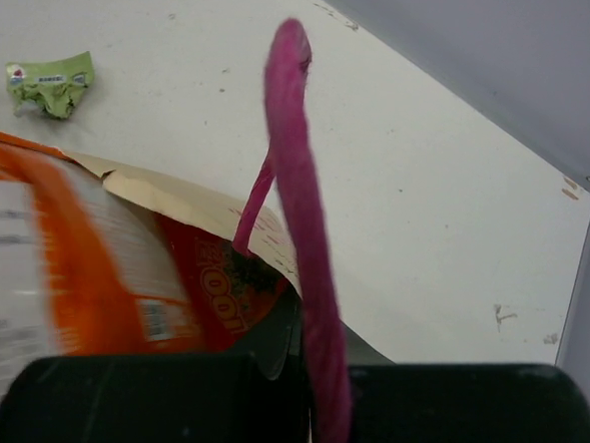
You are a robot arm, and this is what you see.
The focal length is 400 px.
Q: Give me the direct distance from the tiny pale green packet at (51, 82) to the point at (250, 82). Tell me briefly.
A: Roughly 20.9 cm in a straight line.
Q: camera to the tiny pale green packet at (51, 82) distance pls
Tell me briefly.
A: About 40.9 cm from the camera.
Q: How far does the camera sit from the point at (250, 82)? Tell me briefly.
A: That's 47.9 cm.
Q: Which is nearer in depth, the point at (131, 153) or the point at (510, 277)? Tell me briefly.
A: The point at (131, 153) is in front.
Q: I need to know which of the point at (237, 146) and the point at (450, 414) is farther from the camera. Tell me briefly.
A: The more distant is the point at (237, 146).
Q: Measure the straight-line distance from the point at (237, 146) to the point at (387, 229). Tell me briefly.
A: The distance is about 20.0 cm.
Q: Camera distance of the point at (90, 123)? Tell me briefly.
A: 41.4 cm from the camera.
Q: How far away does the point at (387, 229) sit from the point where this was shot? Tell me briefly.
A: I'd estimate 47.4 cm.
